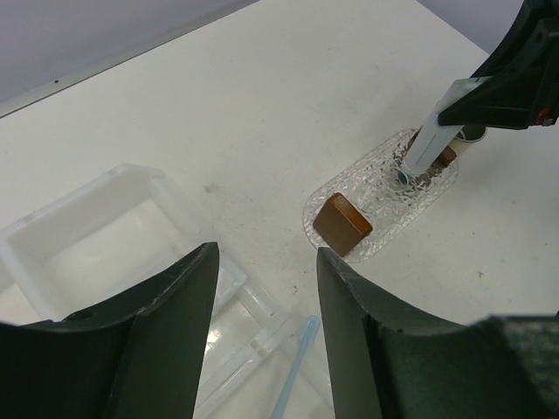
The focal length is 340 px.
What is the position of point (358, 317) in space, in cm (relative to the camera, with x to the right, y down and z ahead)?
(1.8, 2.3, 7.7)

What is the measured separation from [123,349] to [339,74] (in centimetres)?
60.7

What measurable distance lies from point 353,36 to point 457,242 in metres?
0.420

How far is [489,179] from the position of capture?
54.3 cm

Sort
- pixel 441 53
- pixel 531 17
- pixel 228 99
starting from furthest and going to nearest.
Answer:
1. pixel 441 53
2. pixel 228 99
3. pixel 531 17

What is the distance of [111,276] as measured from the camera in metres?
0.395

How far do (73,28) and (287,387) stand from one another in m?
0.556

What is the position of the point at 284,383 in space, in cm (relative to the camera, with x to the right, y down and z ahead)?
(0.7, 18.6, 37.4)

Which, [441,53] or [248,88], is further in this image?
[441,53]

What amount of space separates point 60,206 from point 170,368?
32.4 cm

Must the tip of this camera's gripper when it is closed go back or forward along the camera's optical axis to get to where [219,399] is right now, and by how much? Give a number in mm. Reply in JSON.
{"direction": "forward", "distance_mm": 147}

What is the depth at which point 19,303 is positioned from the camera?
0.369 m

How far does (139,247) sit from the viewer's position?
0.414m

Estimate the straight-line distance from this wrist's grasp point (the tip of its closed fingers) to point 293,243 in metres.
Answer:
0.301

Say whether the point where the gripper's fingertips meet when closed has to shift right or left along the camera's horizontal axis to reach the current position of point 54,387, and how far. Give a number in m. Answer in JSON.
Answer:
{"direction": "left", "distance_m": 0.027}

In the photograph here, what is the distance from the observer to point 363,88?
586mm

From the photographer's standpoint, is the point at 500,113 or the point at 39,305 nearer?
the point at 39,305

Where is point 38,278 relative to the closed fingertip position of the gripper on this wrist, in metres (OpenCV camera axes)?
(-0.220, 0.044, 0.171)

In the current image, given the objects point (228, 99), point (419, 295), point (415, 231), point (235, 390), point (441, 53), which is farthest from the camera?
point (441, 53)

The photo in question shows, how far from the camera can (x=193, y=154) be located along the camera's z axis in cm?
48.2

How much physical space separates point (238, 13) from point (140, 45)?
189 millimetres

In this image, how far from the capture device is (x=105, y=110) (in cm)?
49.0

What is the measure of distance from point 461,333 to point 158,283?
82 millimetres

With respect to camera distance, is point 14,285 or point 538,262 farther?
point 538,262

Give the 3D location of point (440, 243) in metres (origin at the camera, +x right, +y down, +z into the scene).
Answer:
(0.230, 0.042, 0.482)

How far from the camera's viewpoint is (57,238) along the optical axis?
0.373 meters

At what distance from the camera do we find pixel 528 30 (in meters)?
0.295
